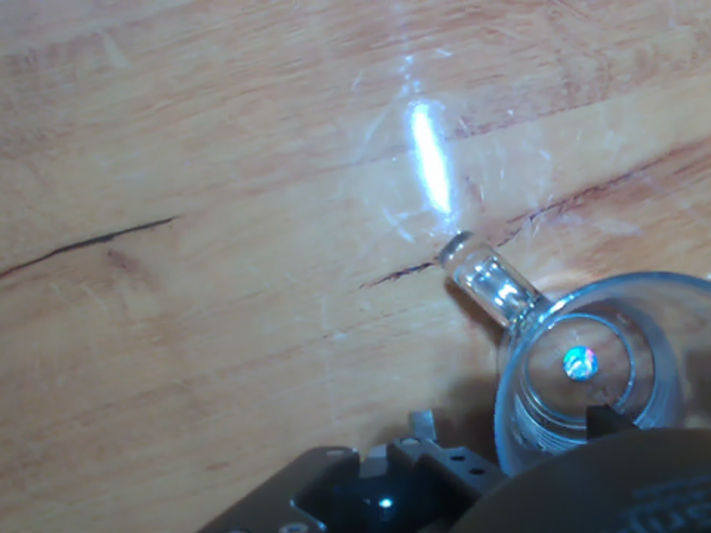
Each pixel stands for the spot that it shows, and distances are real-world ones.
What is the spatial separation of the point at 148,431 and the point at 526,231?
21.7cm

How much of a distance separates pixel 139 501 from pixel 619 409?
244 mm

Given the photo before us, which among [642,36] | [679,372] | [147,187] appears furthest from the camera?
[147,187]

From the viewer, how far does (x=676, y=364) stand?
0.921ft

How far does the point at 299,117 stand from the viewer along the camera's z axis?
1.116 ft

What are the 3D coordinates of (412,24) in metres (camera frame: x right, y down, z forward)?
(0.028, -0.120, 0.332)

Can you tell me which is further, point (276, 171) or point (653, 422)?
point (276, 171)

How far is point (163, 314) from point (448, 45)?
0.648 ft

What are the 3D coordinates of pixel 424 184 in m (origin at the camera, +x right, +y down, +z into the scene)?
(0.034, -0.041, 0.331)

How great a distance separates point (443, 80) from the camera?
33.0cm

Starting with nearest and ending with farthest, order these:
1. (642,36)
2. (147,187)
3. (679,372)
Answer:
(679,372), (642,36), (147,187)

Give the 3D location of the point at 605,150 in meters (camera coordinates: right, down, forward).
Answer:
(0.121, -0.056, 0.319)

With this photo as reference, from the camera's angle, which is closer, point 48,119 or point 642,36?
point 642,36

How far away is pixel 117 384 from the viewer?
354mm

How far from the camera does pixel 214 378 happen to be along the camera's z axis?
1.137ft

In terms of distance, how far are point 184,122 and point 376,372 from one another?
16.0 cm

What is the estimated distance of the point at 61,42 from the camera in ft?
1.174

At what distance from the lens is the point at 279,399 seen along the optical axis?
0.342 m

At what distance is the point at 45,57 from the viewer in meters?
0.359

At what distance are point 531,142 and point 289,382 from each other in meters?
0.169

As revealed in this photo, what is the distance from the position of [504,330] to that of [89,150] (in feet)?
0.757

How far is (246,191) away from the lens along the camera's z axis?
344 millimetres

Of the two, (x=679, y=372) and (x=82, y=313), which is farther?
(x=82, y=313)
